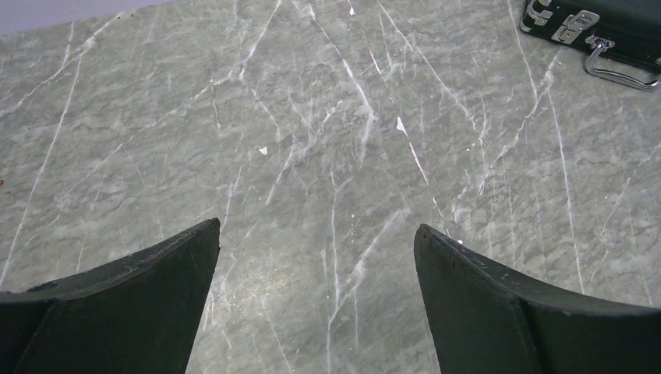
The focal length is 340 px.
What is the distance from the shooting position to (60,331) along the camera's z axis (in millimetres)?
60

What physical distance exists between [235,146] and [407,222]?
0.753ft

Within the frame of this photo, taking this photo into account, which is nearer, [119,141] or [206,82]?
[119,141]

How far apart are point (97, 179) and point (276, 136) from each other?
0.717 ft

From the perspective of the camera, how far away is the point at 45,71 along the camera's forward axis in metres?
0.441

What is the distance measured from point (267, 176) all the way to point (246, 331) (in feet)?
0.573

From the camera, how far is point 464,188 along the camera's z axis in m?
0.413

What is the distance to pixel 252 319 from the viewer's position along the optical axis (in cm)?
35.7

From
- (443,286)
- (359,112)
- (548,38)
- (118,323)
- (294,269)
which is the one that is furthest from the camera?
(548,38)

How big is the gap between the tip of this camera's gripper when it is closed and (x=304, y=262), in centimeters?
23.8

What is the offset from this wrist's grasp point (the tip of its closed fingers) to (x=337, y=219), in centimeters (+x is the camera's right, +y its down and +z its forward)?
(1.5, 1.8, 24.5)

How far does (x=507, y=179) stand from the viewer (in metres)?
0.419

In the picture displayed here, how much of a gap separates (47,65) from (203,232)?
49.1 centimetres

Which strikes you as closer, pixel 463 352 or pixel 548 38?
pixel 463 352

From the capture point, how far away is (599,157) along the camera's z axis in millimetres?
433

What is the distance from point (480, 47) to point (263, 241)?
406 millimetres

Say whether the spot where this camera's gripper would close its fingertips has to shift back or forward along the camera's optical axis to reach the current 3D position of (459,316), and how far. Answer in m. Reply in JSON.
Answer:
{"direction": "back", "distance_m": 0.050}

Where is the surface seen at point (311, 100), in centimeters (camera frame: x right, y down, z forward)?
(-2.4, -11.7, 44.3)

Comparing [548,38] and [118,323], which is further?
[548,38]

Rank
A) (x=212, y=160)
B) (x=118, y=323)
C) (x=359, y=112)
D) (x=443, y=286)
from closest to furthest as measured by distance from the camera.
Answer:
1. (x=118, y=323)
2. (x=443, y=286)
3. (x=212, y=160)
4. (x=359, y=112)

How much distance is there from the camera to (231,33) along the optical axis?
0.472 m

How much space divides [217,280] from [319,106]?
246 mm

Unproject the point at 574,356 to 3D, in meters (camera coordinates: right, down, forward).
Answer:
(0.042, 0.029, 0.057)

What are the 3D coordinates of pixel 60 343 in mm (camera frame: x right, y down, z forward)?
(-49, 28, 61)

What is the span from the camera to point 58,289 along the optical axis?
73 mm

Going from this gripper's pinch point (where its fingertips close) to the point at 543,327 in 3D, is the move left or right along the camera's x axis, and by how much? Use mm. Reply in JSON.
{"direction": "right", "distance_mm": 45}

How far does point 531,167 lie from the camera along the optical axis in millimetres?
425
